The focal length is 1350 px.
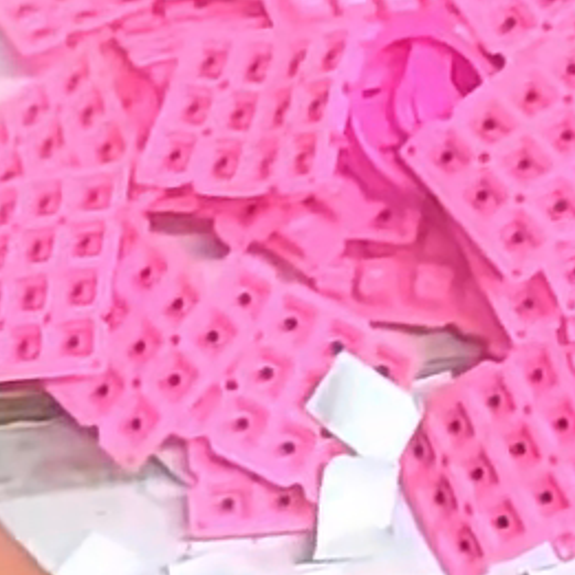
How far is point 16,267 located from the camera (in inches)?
14.80

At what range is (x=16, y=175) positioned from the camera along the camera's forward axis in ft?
1.284

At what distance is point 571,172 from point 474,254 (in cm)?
3.3

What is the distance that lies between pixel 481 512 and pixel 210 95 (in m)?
0.137

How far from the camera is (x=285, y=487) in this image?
365 mm

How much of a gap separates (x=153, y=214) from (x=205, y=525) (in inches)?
3.43

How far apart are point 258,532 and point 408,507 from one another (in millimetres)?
42

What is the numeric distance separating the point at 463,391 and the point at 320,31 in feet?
0.341

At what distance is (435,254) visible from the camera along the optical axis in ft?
1.252

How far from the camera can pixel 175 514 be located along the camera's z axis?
37.4 centimetres

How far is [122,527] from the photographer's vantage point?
0.372m

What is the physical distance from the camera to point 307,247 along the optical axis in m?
0.382

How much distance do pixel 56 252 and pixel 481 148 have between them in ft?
0.382

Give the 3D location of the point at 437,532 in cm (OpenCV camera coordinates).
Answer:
(4.1, 6.8, 36.9)

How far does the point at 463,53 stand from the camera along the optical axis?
0.381 meters

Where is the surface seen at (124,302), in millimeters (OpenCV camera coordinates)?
(-43, 4, 365)

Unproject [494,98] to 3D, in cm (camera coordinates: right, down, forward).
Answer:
(5.5, -5.1, 36.2)

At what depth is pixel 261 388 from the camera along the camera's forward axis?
14.47 inches
